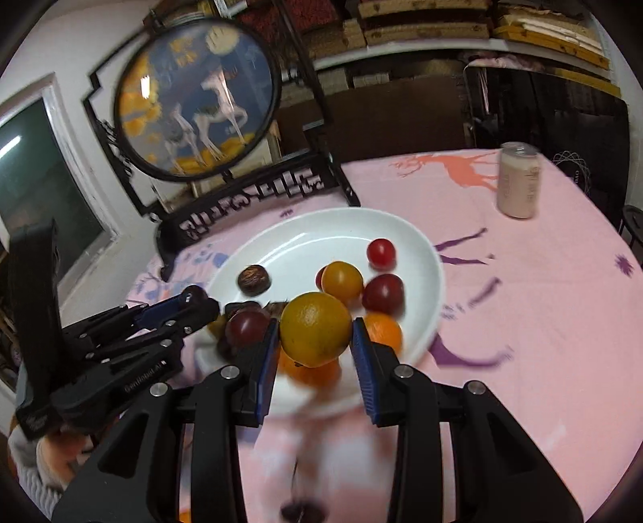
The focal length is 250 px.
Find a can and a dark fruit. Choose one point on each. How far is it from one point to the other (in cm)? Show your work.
Can: at (519, 180), depth ≈ 21.1 cm
Dark fruit: at (385, 291), depth ≈ 19.1 cm
Gap in the image plane ≈ 22.3 cm
Depth gap = 21.1 - 19.1 = 2.0 cm
Distance = √(gap in the image plane² + depth gap²) = √(22.3² + 2.0²) = 22.4 cm
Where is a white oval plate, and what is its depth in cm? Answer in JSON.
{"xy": [295, 248], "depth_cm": 32.4}
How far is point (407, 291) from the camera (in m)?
0.221
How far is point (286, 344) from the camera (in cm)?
11.6
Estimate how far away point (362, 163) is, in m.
0.498
